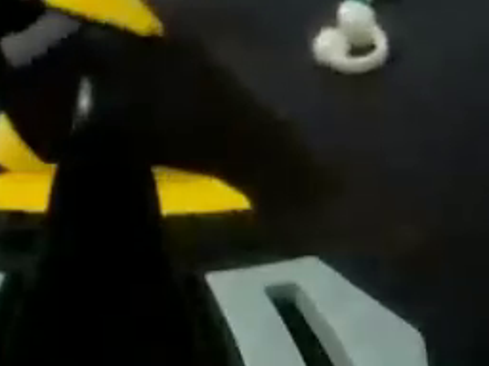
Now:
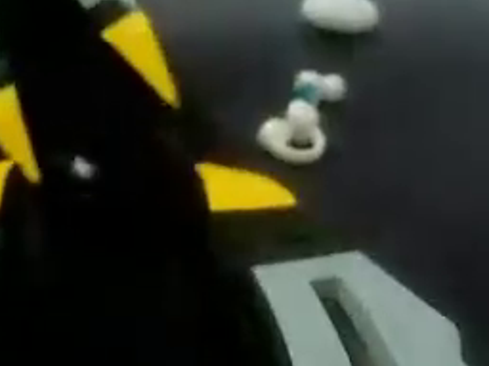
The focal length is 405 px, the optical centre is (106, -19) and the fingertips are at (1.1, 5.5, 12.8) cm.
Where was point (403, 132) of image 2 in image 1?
[469, 5]
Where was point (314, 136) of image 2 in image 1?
[374, 36]
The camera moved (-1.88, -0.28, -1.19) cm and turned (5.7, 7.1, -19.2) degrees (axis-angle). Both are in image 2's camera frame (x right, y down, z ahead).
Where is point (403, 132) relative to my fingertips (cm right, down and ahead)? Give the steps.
Match in image 1: (469, 5)
Lens distortion: too large to triangulate
Depth by eye ≈ 13.5 cm
Right of the camera ≈ 13.3 cm
Down from the camera ≈ 6.7 cm
Offset = (right, down, depth) − fingertips = (13.3, 6.7, 13.5) − (1.1, 5.5, 12.8) = (12.2, 1.2, 0.7) cm
Between the fingers? no
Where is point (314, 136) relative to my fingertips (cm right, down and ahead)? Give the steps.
Match in image 1: (374, 36)
Lens distortion: noticeable, but triangulation still works here
Without the rotation = (374, 36) rotated by (-5.7, -7.1, 19.2) degrees = (277, 146)
Parallax in x = 277 − 314 = -37 px
Pixels from centre = 277 − 106 = 171 px
Depth = (focal length × move right − pixels from centre × move ahead) / parallax = (405 × (-1.88) − 171 × (-1.19)) / (-37) = (-761.4 − (-203.49)) / (-37) = -557.91 / (-37) = 15.1 cm
Right of the camera ≈ 9.1 cm
Down from the camera ≈ 6.8 cm
Offset = (right, down, depth) − fingertips = (9.1, 6.8, 15.1) − (1.1, 5.5, 12.8) = (8.0, 1.3, 2.3) cm
Between the fingers? no
